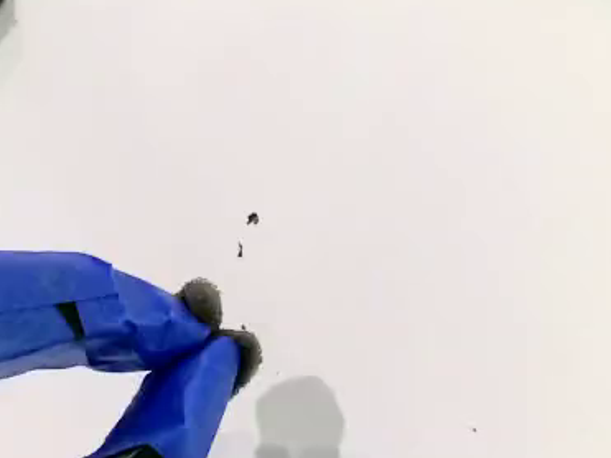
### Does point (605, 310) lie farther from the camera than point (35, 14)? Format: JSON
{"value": false}

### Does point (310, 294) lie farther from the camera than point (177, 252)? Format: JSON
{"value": false}

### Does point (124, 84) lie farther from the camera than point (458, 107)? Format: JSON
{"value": true}

